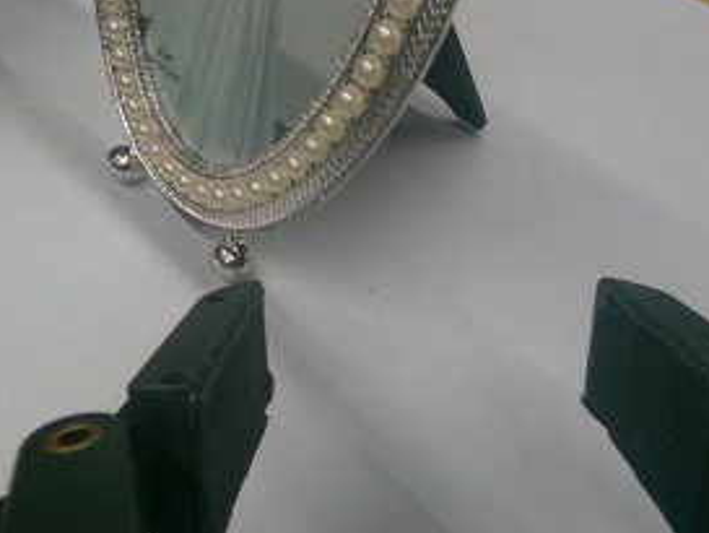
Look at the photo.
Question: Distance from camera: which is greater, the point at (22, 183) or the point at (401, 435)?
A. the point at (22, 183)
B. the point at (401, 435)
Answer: A

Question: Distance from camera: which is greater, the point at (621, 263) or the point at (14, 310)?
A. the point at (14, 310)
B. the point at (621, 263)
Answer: B

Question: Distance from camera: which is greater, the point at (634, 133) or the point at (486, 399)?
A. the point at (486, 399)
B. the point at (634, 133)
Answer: B

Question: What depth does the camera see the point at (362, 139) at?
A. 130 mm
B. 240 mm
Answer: A

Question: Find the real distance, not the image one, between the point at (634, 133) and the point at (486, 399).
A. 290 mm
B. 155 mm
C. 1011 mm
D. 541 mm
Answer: B

